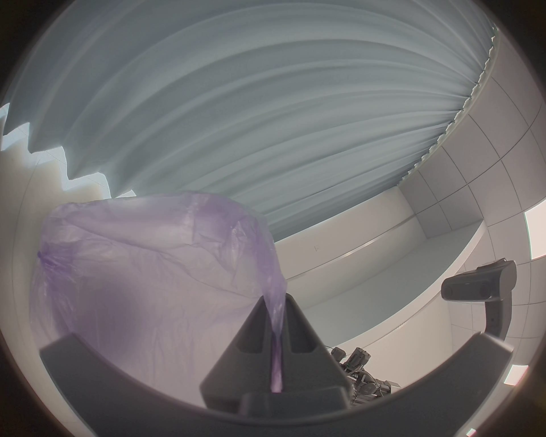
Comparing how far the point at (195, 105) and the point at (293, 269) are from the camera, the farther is the point at (293, 269).
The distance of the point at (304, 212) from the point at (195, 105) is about 1.2 meters.
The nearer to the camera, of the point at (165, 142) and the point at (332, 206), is the point at (165, 142).
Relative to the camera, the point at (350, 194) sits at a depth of 1.4 meters.
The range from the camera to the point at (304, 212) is 1.4 meters.
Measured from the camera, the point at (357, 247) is 1.8 meters away.
